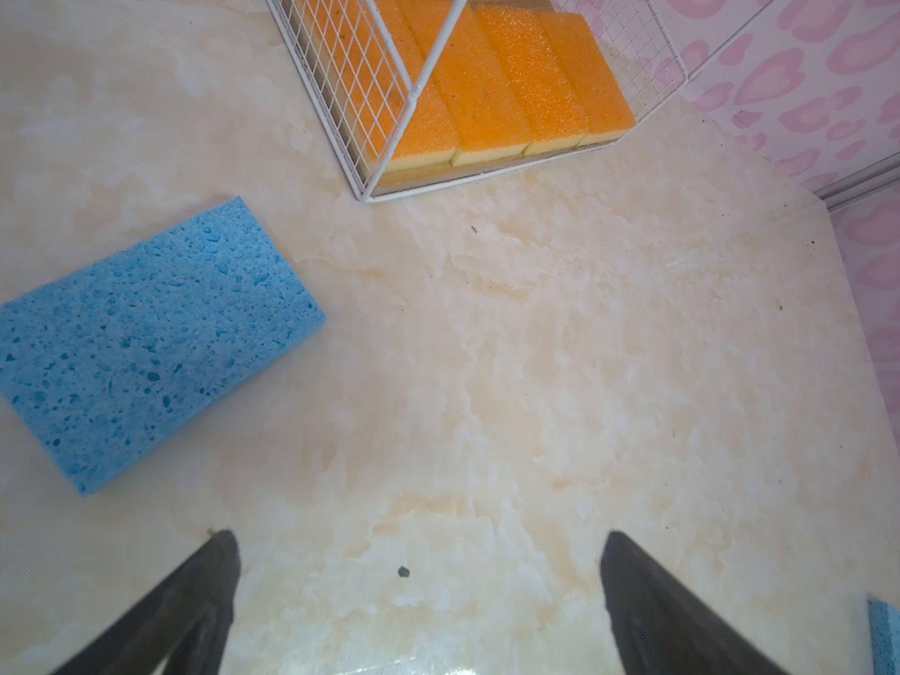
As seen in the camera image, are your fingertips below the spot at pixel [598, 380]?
yes

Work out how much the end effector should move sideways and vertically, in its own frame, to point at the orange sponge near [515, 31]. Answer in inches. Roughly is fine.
right 3 inches, up 6 inches

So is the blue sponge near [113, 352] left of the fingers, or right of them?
left

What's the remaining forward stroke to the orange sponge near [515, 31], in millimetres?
322 millimetres

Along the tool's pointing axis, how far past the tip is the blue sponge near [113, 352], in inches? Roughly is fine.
3 inches

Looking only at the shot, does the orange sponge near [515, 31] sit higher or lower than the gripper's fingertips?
higher

